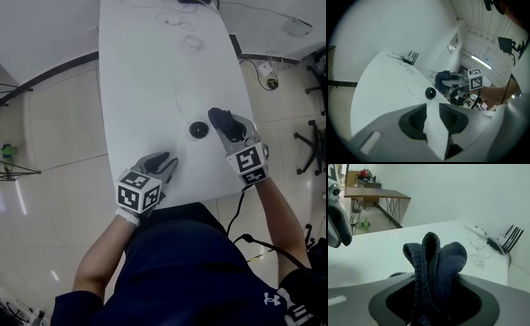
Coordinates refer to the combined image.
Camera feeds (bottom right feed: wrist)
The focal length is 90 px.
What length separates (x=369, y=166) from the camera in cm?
221.8

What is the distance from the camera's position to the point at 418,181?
1.21m

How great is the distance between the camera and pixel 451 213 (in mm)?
1038

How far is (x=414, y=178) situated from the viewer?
4.080 ft

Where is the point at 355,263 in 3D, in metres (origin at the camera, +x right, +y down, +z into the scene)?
(-0.239, 0.068, 0.262)

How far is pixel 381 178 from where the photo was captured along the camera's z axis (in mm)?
1870

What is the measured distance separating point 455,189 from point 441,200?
0.23m

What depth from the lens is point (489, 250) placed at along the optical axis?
0.58m

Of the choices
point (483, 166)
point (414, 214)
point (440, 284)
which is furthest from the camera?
point (414, 214)

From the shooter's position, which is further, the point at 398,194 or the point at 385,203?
the point at 385,203

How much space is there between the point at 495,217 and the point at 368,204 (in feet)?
10.11

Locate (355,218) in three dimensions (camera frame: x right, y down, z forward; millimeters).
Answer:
(-1660, -521, 1722)

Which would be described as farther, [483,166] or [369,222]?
[369,222]

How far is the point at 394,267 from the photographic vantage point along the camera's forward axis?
1.000 ft

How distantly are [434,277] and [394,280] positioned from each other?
0.04 m

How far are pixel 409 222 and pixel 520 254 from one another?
1652mm

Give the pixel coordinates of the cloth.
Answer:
[435,258]

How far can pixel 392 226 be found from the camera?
200.2 cm
